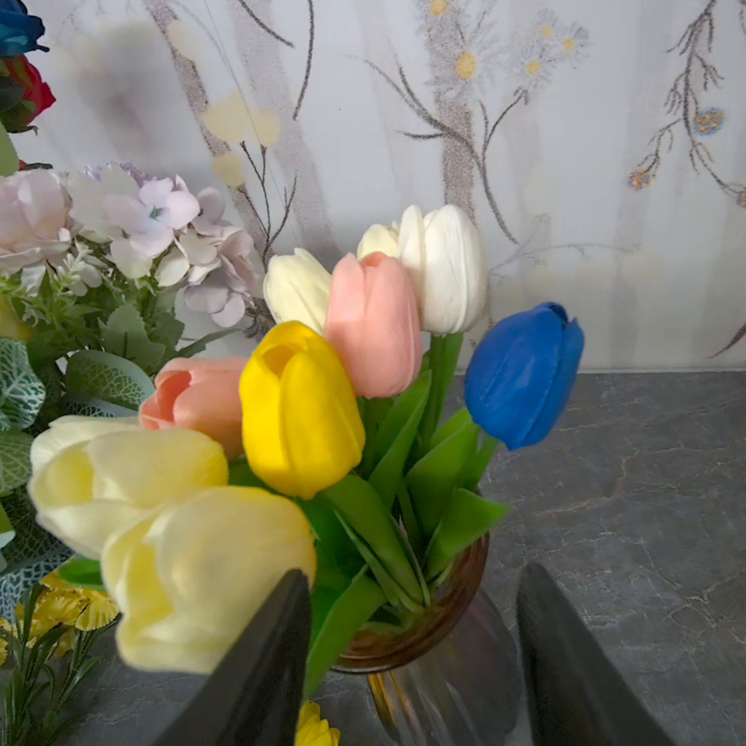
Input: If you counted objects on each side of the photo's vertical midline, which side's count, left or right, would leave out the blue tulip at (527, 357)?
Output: left
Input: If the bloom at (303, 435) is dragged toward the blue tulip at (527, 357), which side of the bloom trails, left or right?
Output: left
